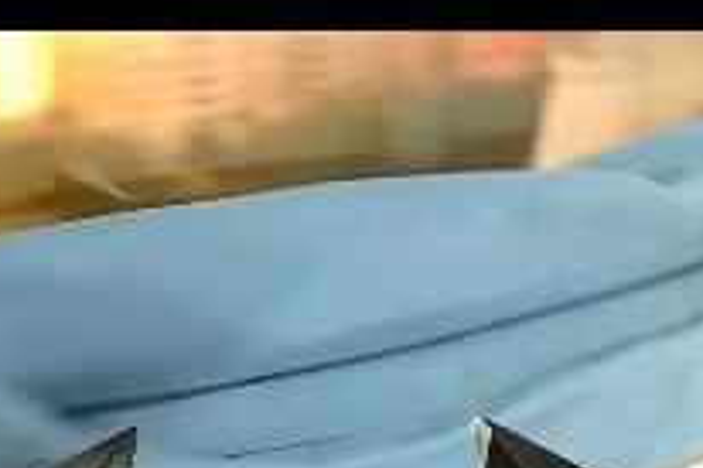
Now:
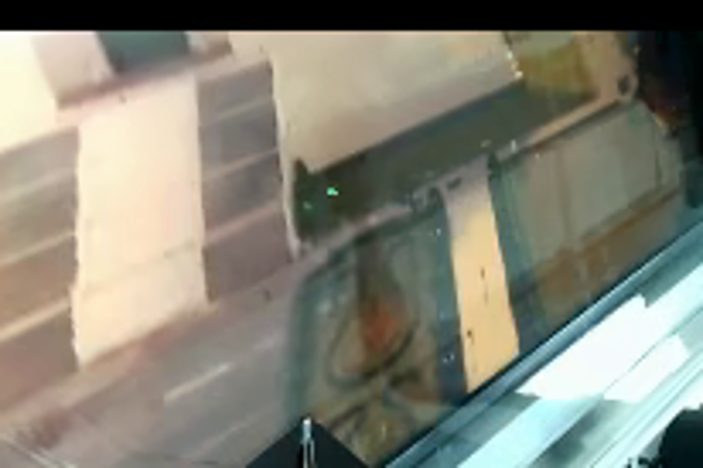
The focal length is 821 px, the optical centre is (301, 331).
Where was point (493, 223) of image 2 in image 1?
out of view
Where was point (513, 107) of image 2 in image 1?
out of view
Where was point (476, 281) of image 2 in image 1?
out of view
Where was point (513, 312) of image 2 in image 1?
out of view
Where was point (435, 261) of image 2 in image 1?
out of view
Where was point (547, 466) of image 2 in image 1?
out of view
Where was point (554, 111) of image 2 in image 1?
out of view
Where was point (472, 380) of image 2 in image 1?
out of view
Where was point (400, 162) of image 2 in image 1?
out of view
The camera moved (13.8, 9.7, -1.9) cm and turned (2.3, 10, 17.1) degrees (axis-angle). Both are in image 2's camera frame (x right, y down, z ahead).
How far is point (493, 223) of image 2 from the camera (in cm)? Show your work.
Same point in image 1: out of view, so can't triangulate
Depth by eye ≈ 58.4 cm
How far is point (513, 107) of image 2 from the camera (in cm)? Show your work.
Same point in image 1: out of view, so can't triangulate
Depth by eye ≈ 58.0 cm
